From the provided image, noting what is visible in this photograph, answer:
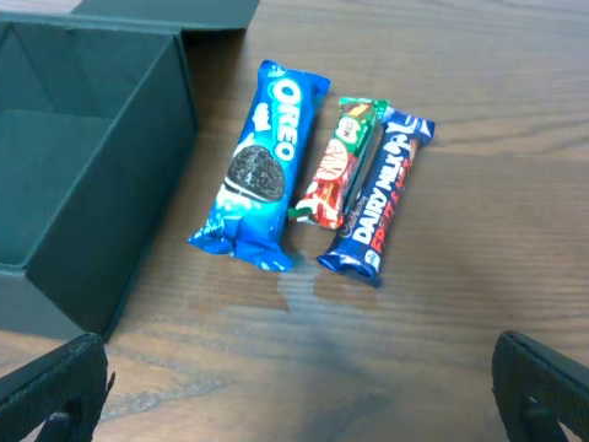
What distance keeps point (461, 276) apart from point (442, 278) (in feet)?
0.04

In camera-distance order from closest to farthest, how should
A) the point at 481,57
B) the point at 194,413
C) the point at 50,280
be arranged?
the point at 50,280
the point at 194,413
the point at 481,57

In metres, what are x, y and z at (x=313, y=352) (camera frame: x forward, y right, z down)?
(0.215, 0.010, 0.071)

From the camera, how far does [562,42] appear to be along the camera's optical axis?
0.41m

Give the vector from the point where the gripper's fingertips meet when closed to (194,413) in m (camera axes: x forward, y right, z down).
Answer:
(0.101, -0.049, 0.060)

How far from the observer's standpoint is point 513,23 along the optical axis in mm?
433

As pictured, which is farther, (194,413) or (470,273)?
(470,273)

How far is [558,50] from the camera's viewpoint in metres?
0.40

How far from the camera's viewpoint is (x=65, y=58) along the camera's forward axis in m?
0.28

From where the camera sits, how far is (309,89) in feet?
1.00

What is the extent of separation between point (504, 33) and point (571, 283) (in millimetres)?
302

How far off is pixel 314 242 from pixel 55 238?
0.15 m

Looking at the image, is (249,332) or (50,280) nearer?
(50,280)

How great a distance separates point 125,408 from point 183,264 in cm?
8.4

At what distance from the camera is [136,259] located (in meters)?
0.24

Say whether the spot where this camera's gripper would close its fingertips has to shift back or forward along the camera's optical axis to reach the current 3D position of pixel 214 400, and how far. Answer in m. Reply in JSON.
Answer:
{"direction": "forward", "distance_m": 0.104}

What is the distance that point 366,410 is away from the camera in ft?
0.65

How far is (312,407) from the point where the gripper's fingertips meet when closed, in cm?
11.9

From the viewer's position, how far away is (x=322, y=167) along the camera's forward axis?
256mm

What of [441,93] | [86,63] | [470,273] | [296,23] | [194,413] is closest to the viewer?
[194,413]

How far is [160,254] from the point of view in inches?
9.87

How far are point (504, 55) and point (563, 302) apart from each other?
27.0 centimetres

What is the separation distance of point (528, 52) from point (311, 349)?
1.237 ft

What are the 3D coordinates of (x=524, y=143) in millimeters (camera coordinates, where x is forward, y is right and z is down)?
(316, 184, -62)

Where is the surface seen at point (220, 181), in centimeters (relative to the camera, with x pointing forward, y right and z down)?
(28.8, -5.4, -2.9)

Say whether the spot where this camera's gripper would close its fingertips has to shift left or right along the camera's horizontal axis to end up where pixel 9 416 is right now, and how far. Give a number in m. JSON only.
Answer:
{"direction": "left", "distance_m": 0.048}

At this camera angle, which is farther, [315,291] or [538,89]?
[538,89]
